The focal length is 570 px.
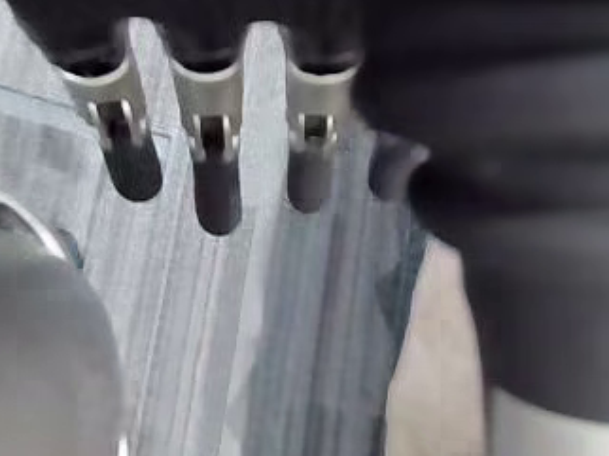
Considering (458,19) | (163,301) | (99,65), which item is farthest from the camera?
(163,301)

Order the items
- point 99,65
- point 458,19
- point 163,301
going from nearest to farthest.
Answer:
point 458,19
point 99,65
point 163,301

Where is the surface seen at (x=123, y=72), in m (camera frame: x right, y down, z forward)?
(-0.038, -0.032, 0.125)

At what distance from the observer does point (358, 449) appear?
0.69 metres

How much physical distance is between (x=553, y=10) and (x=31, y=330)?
15.8 centimetres

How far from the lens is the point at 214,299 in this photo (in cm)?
66.2

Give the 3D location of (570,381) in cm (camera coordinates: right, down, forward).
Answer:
(3.2, 1.9, 7.0)

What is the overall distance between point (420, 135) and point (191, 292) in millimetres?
610

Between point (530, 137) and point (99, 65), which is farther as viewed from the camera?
point (99, 65)

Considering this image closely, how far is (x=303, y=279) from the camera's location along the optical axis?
719 mm

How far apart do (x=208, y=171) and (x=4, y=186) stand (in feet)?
1.72

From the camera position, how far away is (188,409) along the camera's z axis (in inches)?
24.27

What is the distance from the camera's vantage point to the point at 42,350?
16.8 cm

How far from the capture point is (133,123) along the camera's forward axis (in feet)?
0.47

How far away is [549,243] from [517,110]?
15 mm

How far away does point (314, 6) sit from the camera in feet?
0.23

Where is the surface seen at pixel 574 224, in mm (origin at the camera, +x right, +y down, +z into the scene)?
(28, 0, 63)

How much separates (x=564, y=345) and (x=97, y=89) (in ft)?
0.35

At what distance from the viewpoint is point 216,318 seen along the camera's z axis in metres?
0.66

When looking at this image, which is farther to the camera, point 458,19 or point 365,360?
point 365,360

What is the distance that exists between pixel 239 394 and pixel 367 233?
275 mm

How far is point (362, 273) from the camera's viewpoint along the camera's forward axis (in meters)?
0.75
